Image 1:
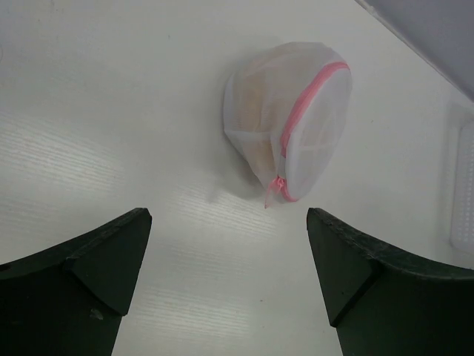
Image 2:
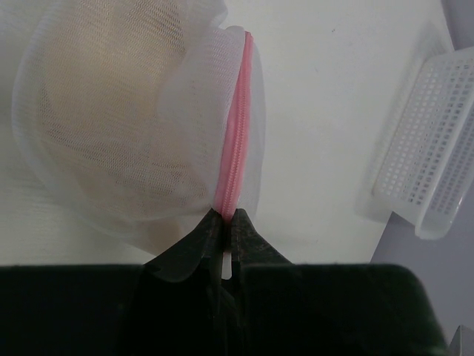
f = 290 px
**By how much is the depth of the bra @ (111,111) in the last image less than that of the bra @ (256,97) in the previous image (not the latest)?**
11.0 cm

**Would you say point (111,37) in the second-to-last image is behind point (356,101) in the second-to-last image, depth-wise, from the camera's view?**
no

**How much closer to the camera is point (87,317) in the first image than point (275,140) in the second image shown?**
24.6 cm

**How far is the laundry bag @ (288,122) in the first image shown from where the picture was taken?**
27.7 cm

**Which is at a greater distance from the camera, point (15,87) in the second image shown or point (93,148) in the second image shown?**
point (93,148) in the second image shown

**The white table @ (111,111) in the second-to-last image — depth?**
31.5 cm

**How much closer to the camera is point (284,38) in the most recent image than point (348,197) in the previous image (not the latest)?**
17.7 cm

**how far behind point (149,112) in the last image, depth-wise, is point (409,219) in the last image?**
26.6 cm

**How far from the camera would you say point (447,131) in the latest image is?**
46.1 cm

